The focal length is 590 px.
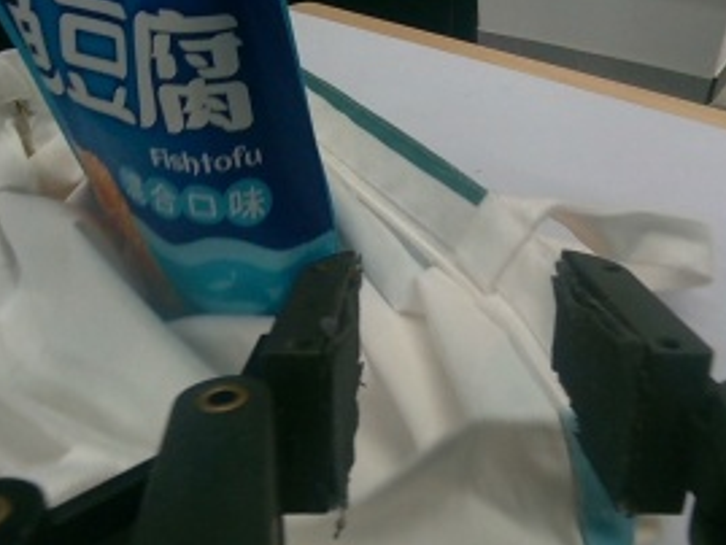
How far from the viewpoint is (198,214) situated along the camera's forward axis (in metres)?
0.207

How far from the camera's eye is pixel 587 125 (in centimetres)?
38.7

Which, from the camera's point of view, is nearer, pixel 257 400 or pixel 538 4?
pixel 257 400

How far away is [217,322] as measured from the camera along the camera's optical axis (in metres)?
0.233

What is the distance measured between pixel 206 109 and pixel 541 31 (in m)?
1.831

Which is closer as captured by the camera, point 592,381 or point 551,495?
point 592,381

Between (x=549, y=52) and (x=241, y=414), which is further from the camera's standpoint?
(x=549, y=52)

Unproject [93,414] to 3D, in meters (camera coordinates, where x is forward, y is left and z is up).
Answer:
(0.227, 0.100, -0.053)

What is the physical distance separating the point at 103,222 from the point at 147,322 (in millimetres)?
50

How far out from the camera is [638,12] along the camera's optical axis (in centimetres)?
156.2

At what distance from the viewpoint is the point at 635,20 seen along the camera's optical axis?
1.580 meters

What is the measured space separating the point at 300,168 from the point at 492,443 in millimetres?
113

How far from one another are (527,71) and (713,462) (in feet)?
1.486

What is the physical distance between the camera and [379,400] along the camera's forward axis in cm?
21.9

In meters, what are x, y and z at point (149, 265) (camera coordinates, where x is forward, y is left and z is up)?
(0.240, 0.084, 0.003)

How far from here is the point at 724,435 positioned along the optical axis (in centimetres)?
6.2

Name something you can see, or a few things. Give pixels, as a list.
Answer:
- teal trim strip (398, 133)

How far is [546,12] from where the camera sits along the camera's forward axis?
171.9cm
